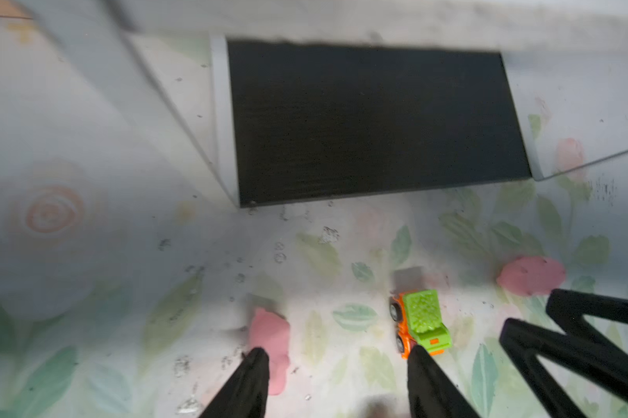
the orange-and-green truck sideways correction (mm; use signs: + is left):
-56
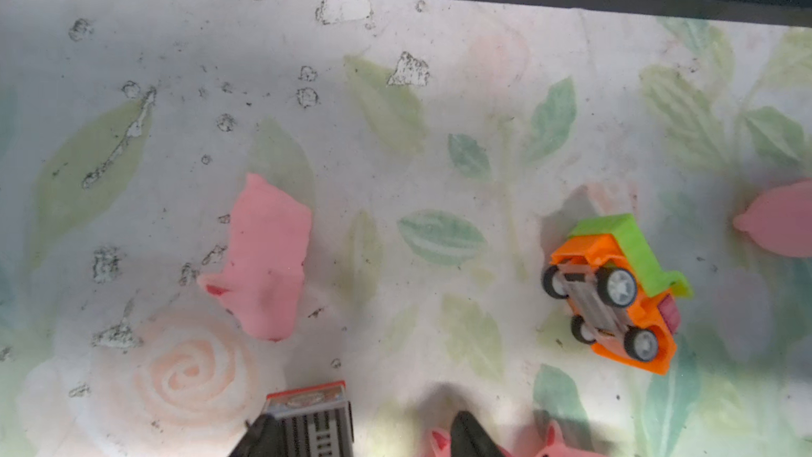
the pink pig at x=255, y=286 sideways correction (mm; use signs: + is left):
31
